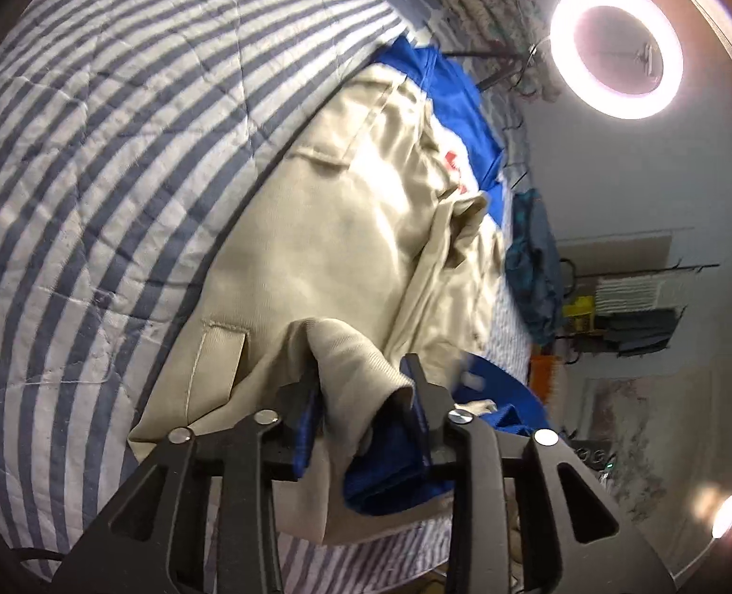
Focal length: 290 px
The spot at column 589, row 150 is how far from the camera (centimetres)?
122.6
I want to know how far the spot at column 182, row 308 is from the spot at column 458, row 330. Answer in centimetres.
22.8
From the camera, how far is the spot at column 458, row 330 (centimetres)?
26.4
Quick one: depth of the spot at column 131, row 297 (centimetres)?
10.5
Say whether the spot at column 182, row 308 sits closer to the lens than the spot at column 365, row 263 does.
Yes.
